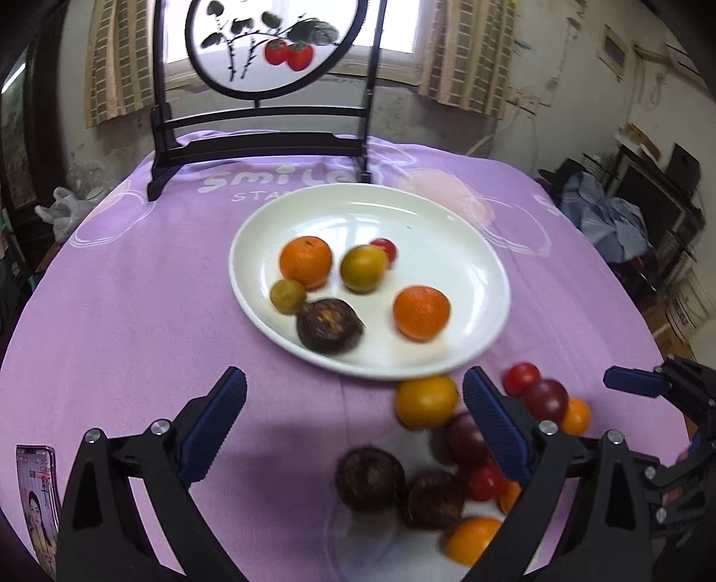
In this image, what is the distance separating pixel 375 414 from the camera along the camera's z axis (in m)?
0.175

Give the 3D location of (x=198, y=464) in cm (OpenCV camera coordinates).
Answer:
(-4.8, 5.2, 6.2)

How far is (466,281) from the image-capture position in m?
0.265

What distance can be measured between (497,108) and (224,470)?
115.4 centimetres

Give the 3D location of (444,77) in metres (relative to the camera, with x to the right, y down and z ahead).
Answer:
(0.281, -0.678, 0.624)

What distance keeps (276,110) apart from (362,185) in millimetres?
193

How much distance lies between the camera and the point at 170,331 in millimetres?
192

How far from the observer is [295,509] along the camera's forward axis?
126 mm

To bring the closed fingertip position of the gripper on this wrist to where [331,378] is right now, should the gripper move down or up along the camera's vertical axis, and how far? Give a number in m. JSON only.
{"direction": "down", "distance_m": 0.025}

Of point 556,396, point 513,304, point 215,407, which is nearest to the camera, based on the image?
point 215,407

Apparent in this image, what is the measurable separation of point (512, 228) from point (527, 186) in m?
0.238

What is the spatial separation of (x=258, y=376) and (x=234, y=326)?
4.9cm

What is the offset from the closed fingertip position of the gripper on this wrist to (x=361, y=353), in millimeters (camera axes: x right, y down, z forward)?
(6, 8, 67)

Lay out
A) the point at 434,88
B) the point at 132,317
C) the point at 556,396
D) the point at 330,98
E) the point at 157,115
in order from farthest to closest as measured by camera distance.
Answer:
the point at 330,98 → the point at 434,88 → the point at 157,115 → the point at 132,317 → the point at 556,396

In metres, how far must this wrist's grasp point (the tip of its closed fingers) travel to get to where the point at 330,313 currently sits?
0.060

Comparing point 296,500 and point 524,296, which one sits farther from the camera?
point 524,296

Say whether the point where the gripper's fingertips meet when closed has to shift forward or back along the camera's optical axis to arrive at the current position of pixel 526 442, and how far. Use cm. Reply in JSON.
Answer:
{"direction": "back", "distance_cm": 6.9}

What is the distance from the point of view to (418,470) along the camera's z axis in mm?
151

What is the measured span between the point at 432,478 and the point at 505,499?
57 millimetres

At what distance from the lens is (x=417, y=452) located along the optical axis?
159 mm

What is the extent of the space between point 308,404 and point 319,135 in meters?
0.394

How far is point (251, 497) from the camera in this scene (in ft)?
0.413

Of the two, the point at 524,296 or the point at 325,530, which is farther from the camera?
the point at 524,296

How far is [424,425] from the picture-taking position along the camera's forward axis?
0.502 ft

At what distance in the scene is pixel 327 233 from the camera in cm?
29.3

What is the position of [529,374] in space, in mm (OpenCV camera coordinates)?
(140, 64, 181)
